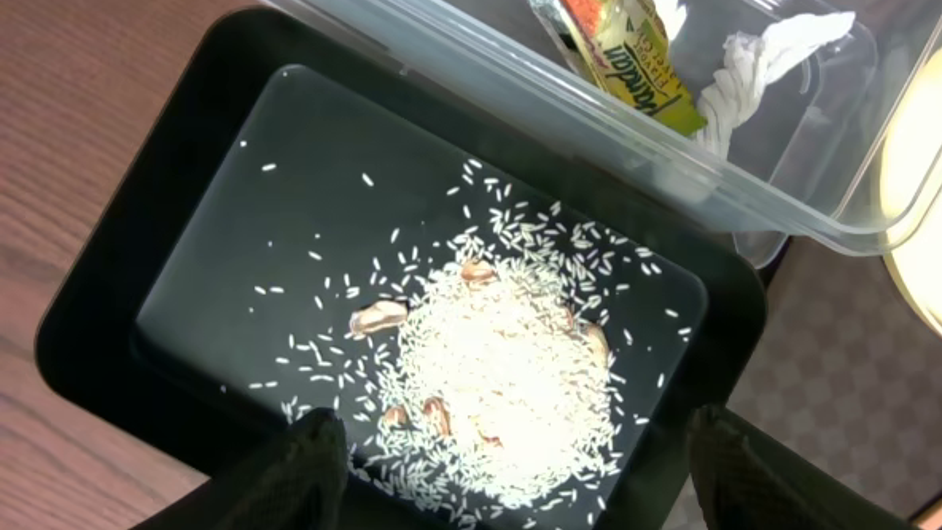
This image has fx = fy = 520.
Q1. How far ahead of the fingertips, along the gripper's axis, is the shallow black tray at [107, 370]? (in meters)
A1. ~0.119m.

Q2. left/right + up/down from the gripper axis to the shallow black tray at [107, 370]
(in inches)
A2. 7.5in left / 3.3in down.

